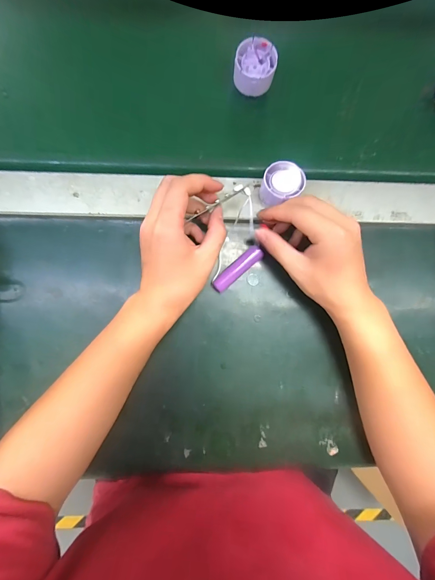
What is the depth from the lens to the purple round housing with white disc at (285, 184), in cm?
30.8
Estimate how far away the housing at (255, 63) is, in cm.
30.5
